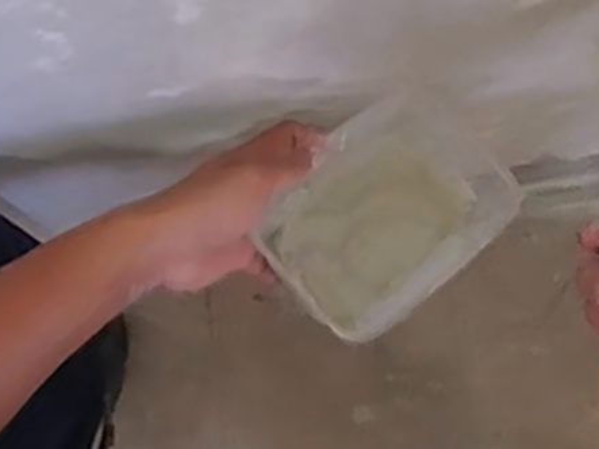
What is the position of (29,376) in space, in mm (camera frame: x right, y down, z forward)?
(-153, 86, 482)

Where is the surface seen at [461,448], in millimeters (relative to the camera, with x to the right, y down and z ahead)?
(195, 268, 1011)

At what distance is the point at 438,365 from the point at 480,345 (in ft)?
0.19

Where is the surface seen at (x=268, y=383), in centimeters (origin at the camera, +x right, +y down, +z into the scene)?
(-3.9, 19.8, 105.4)

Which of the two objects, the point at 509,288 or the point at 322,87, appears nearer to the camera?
the point at 322,87

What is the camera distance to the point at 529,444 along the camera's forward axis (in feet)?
3.29

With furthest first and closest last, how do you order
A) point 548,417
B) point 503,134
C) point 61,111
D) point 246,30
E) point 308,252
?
point 548,417, point 503,134, point 308,252, point 61,111, point 246,30

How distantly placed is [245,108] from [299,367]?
1.717ft

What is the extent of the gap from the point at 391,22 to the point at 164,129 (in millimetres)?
193

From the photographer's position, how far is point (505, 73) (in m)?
0.60

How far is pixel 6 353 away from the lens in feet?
1.54

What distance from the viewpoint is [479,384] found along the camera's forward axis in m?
1.02

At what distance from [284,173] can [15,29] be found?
176 millimetres

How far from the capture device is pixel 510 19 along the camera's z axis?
1.718 feet

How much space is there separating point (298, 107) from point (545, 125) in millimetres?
251

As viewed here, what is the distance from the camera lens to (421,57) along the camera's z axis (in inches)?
22.07

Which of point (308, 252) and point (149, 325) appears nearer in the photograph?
point (308, 252)

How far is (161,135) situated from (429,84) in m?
0.20

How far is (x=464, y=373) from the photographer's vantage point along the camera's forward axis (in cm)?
102.8

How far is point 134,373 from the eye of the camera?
3.417 ft

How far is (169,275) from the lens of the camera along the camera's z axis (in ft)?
1.68

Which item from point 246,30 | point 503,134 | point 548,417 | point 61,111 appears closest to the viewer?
point 246,30

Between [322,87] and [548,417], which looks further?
[548,417]
